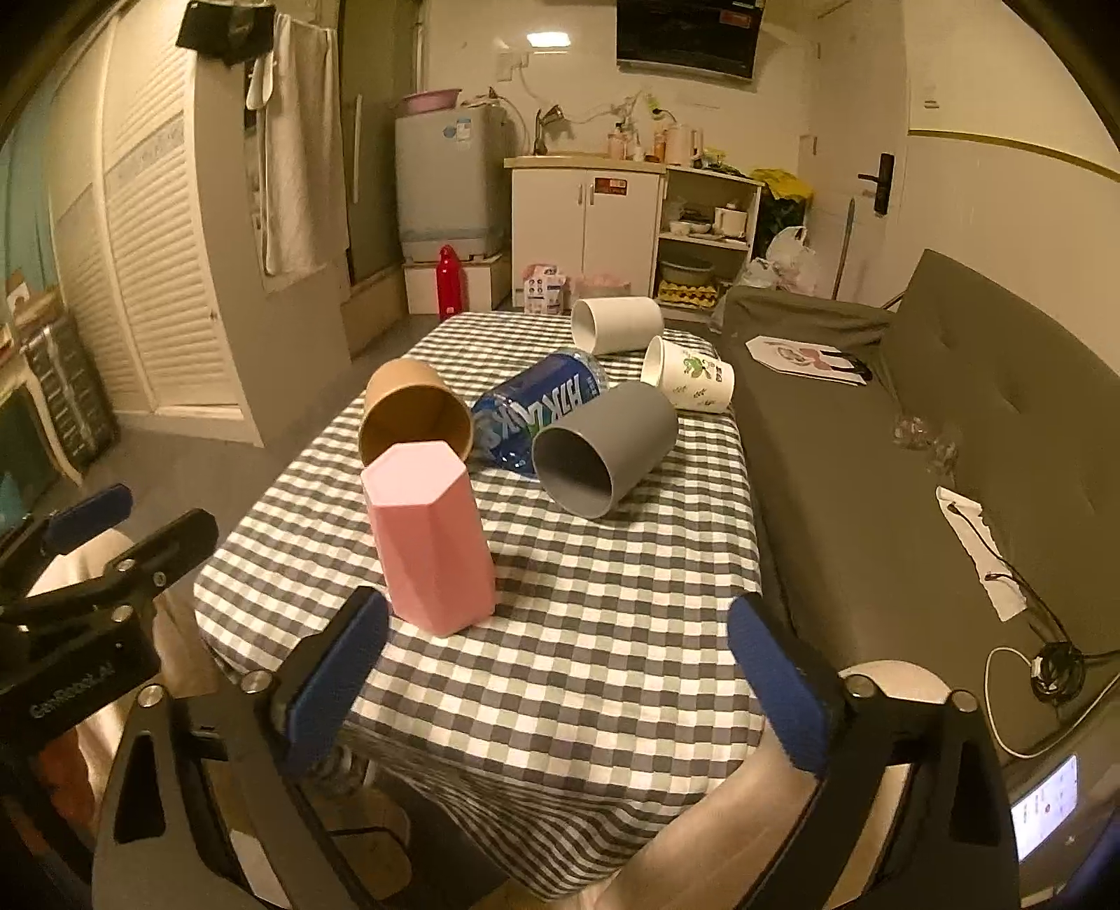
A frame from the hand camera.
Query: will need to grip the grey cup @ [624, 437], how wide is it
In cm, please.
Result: 6.5
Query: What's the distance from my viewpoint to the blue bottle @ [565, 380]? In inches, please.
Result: 13.3
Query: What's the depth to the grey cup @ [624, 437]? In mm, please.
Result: 282
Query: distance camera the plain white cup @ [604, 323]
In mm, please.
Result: 480
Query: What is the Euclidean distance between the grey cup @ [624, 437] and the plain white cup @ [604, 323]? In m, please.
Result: 0.247
